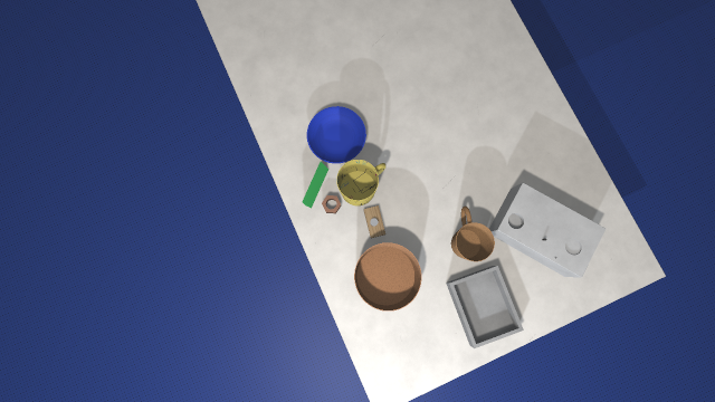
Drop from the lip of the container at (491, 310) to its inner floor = 3 cm
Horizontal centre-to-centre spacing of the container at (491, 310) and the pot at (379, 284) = 22 cm
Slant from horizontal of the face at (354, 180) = 0°
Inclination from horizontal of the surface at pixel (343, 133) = 0°
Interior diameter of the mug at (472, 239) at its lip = 8 cm
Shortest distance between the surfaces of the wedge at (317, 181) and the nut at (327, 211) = 2 cm
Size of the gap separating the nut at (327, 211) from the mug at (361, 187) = 1 cm
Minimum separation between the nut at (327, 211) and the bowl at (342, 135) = 7 cm
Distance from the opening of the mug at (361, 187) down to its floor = 9 cm
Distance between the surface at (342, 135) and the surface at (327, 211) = 19 cm
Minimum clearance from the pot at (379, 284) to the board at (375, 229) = 2 cm
